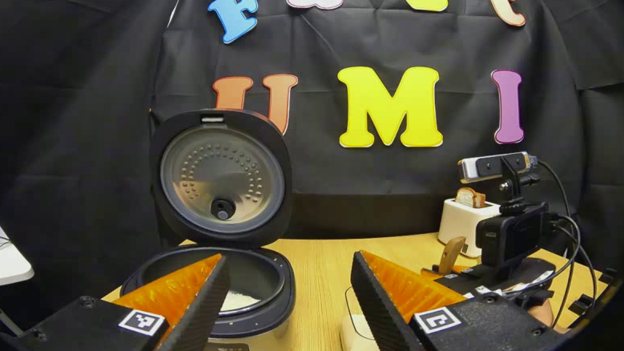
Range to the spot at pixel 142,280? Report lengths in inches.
9.2
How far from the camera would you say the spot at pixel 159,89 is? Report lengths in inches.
32.2
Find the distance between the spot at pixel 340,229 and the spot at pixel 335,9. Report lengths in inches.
35.2
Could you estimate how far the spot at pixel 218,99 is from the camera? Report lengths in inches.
32.3
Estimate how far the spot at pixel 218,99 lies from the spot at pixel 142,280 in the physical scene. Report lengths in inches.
29.7
